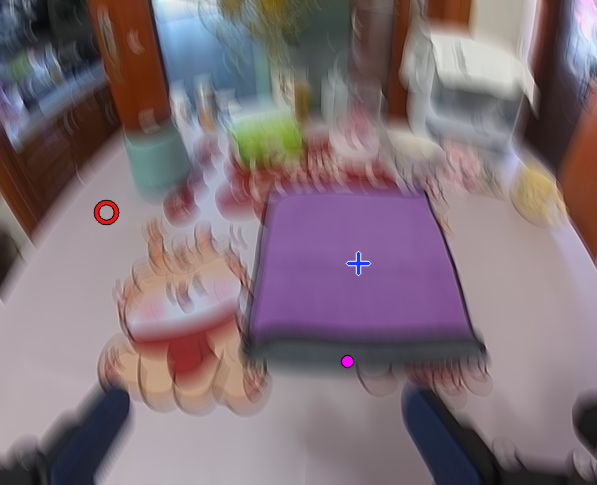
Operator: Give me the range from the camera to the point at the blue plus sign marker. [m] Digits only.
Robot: 0.444
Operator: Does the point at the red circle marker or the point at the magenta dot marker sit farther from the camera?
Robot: point at the red circle marker
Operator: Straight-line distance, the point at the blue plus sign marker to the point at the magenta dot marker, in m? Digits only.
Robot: 0.152
